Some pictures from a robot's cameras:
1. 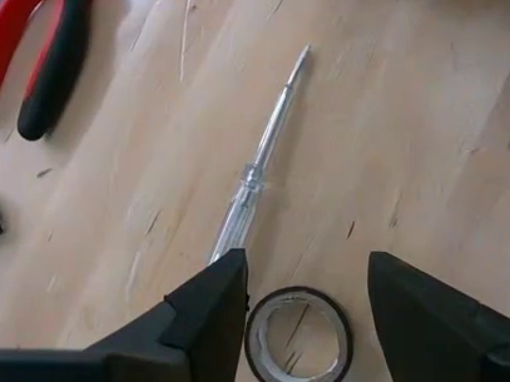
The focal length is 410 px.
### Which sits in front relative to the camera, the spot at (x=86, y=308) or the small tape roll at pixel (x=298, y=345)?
small tape roll at pixel (x=298, y=345)

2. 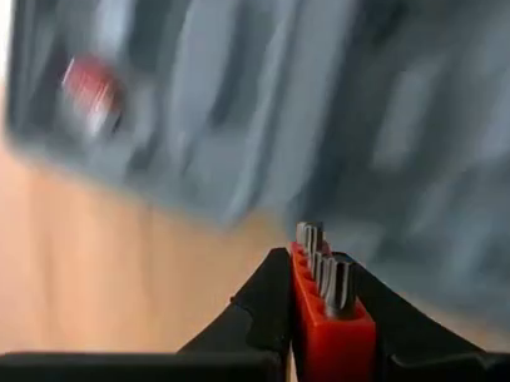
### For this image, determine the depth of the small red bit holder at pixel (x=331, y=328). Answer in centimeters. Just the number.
6.0

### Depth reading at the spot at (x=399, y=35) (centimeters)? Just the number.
12.7

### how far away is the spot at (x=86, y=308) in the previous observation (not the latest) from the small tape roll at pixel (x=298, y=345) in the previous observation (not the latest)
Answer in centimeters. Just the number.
10.5

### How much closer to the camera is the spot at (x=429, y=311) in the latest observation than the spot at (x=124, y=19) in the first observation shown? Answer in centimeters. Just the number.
9.3

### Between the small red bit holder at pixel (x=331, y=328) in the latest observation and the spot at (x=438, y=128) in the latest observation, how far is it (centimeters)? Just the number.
9.0

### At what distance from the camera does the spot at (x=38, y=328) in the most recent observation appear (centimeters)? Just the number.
22.0

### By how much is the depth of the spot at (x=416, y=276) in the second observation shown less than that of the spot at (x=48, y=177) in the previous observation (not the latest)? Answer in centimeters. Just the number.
8.6

